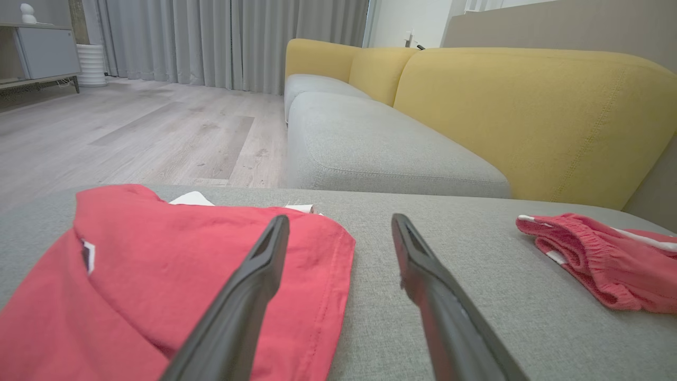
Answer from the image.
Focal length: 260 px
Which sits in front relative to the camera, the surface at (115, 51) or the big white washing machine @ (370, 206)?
I can't find the big white washing machine in this picture.
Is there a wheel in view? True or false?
False
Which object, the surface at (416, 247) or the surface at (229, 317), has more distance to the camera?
The surface at (416, 247)
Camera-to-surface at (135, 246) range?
15.3 centimeters
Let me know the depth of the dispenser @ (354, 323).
I can't spot any dispenser.
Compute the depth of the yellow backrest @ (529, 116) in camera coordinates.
69.6 centimeters
